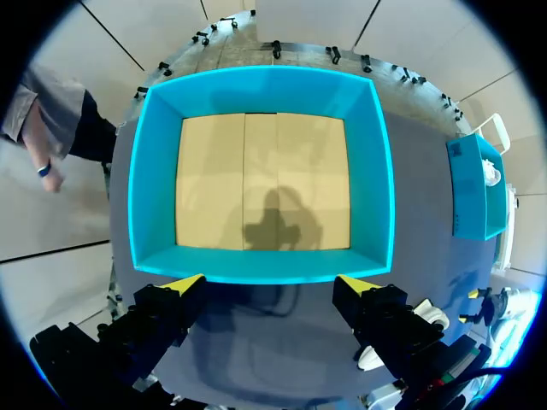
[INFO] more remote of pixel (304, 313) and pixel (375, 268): pixel (304, 313)
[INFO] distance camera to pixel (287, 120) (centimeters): 33.7
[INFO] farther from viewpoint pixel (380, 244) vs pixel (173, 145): pixel (173, 145)
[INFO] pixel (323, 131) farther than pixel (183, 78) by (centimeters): 13.2
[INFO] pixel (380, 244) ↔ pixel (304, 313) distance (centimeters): 22.9
